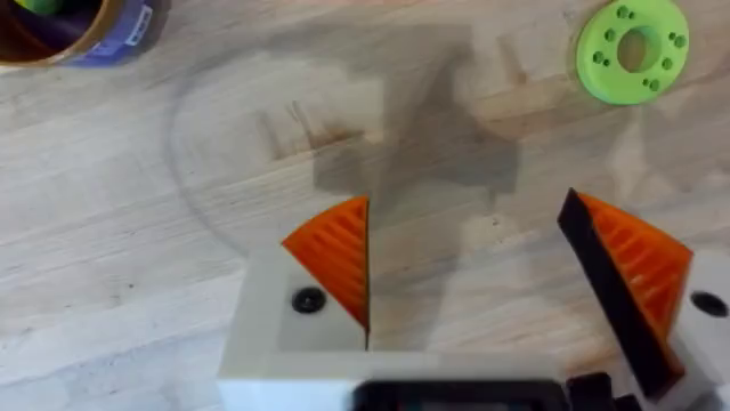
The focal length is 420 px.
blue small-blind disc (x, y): can't see any blue small-blind disc
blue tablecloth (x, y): not in the image
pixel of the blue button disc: not visible
